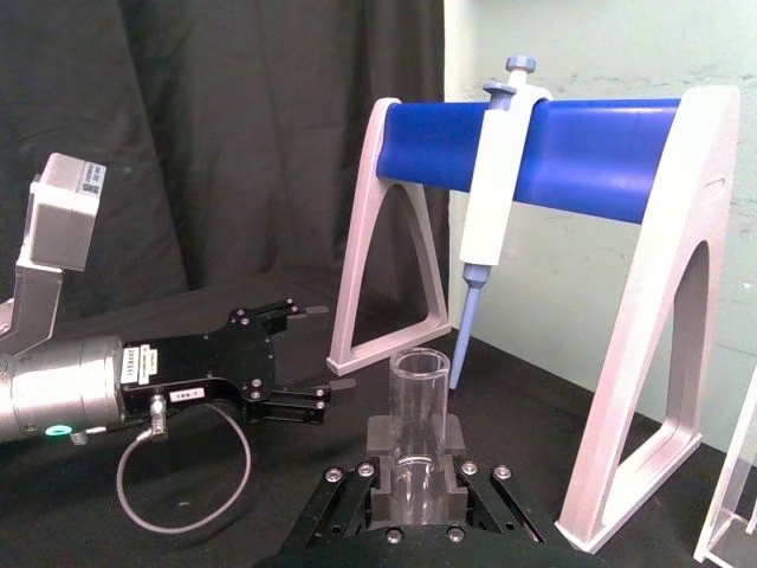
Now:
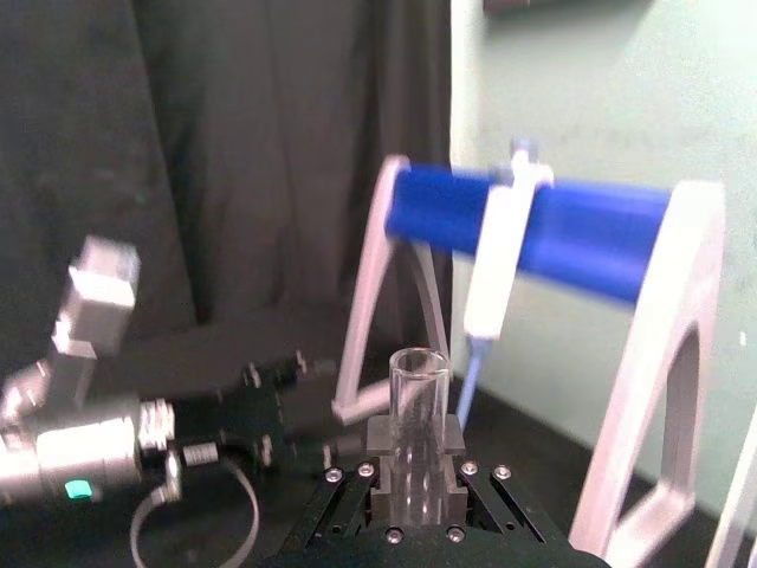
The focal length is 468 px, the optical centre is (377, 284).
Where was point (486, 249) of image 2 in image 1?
[481, 175]
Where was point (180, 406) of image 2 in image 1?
[164, 346]
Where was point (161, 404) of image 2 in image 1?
[145, 347]
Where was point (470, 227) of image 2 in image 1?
[466, 159]
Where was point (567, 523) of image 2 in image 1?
[568, 465]
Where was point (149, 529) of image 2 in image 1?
[139, 479]
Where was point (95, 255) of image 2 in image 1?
[57, 165]
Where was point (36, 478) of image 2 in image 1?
[11, 419]
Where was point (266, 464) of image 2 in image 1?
[256, 404]
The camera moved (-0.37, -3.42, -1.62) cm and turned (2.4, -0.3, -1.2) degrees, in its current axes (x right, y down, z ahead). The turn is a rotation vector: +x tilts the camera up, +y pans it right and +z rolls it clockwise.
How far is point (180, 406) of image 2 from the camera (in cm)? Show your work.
In image 1: (164, 346)
Lens distortion: small
With the camera's turn undone = (164, 346) rotated by (-2.4, 0.3, 1.2) degrees = (164, 361)
Disparity in y = 361 - 406 = -45 px
Pixels from centre = 361 - 284 = 77 px
Depth = (focal length * move down - pixels from centre * move ahead) / disparity = (468 * (-3.42) - 77 * (-1.62)) / (-45) = (-1600.56 - (-124.74)) / (-45) = -1475.82 / (-45) = 32.8 cm
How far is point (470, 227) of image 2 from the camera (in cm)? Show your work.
In image 1: (466, 159)
Lens distortion: small
With the camera's turn undone = (466, 159) rotated by (-2.4, 0.3, 1.2) degrees = (470, 182)
Disparity in y = 182 - 227 = -45 px
Pixels from centre = 182 - 284 = -102 px
Depth = (focal length * move down - pixels from centre * move ahead) / disparity = (468 * (-3.42) - (-102) * (-1.62)) / (-45) = (-1600.56 - 165.24) / (-45) = -1765.8 / (-45) = 39.2 cm
